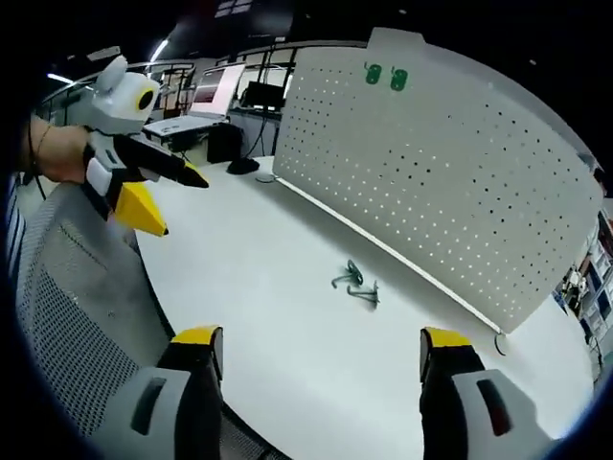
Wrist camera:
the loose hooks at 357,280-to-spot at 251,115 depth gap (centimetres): 177.0
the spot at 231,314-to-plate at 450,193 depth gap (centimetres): 7.0
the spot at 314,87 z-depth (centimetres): 36.2
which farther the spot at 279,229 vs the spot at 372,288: spot at 279,229
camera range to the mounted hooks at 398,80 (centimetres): 25.5
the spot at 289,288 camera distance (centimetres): 26.3
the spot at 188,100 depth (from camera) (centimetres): 278.3
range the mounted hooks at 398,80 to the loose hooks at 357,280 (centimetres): 35.2
